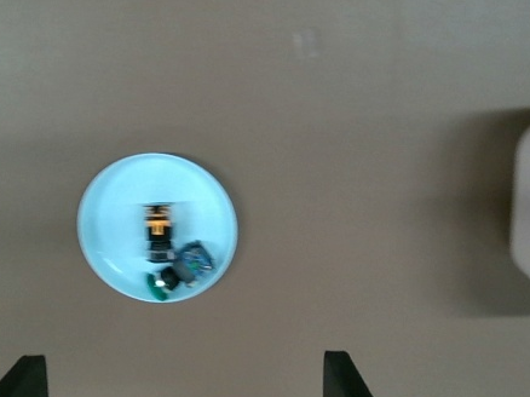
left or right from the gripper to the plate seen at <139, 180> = left
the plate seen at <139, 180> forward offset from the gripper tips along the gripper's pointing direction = 0.39 metres
